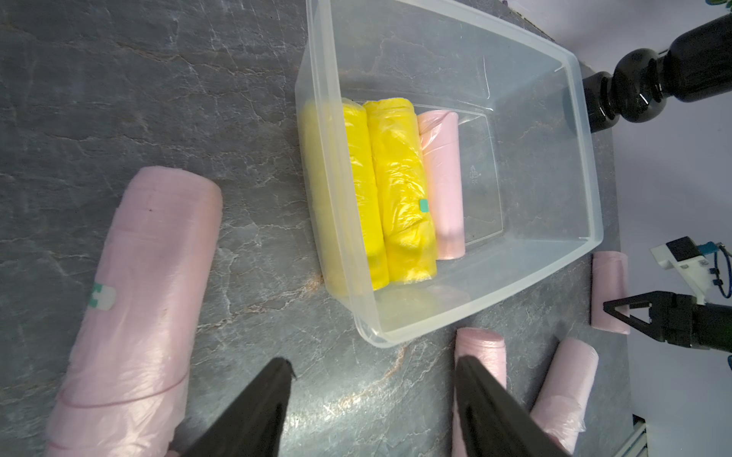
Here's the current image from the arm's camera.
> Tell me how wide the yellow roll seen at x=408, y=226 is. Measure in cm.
Best guess: 4.0 cm.
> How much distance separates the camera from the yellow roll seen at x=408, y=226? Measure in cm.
About 20.0 cm.
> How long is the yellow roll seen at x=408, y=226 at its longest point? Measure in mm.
Looks like 137 mm.
